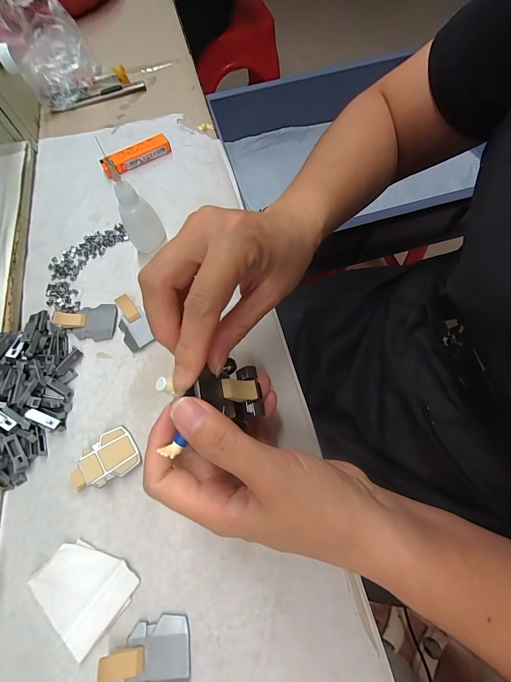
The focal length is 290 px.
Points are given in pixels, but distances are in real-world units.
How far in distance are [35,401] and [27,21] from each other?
43.9cm

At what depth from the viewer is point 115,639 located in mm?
177

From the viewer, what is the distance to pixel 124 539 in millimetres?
198

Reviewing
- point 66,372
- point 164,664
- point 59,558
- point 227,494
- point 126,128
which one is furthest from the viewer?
point 126,128

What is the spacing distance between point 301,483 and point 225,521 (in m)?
0.041

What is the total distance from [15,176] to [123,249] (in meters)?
0.154

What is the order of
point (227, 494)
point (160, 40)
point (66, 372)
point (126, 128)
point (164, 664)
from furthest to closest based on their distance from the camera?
point (160, 40)
point (126, 128)
point (66, 372)
point (164, 664)
point (227, 494)

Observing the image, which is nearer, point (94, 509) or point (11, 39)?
point (94, 509)

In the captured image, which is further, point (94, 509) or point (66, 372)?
point (66, 372)

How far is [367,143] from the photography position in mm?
240

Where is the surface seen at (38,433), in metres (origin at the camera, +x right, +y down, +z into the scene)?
(-0.164, 0.070, 0.222)

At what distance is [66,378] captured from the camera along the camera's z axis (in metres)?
0.241

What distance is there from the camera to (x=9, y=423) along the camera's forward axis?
8.37 inches

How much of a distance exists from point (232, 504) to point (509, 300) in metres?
0.188

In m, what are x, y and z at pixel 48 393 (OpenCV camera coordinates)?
(-0.164, 0.041, 0.233)

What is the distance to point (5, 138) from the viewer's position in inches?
12.85

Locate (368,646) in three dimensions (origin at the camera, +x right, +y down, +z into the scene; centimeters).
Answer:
(6.6, 17.9, 17.2)

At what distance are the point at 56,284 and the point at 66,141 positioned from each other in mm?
214

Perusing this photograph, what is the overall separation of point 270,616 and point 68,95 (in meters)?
0.578

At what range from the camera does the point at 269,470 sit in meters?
0.123

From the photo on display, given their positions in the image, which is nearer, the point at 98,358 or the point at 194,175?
the point at 98,358

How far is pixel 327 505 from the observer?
4.86 inches

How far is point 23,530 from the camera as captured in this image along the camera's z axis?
20.3 centimetres
